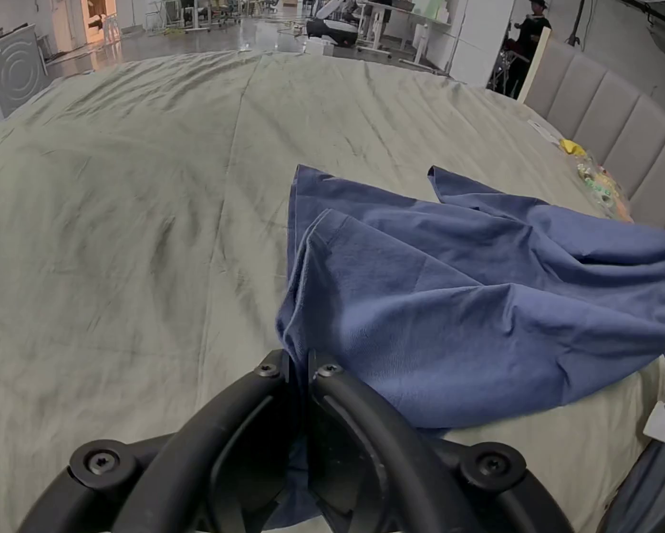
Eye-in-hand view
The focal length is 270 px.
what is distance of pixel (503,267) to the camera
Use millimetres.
236 millimetres

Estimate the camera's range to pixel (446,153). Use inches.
15.5 inches

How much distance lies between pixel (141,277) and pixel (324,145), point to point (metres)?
0.271 metres

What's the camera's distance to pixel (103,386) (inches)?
5.2 inches

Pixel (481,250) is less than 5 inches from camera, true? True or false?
false

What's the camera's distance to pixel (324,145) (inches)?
13.2 inches

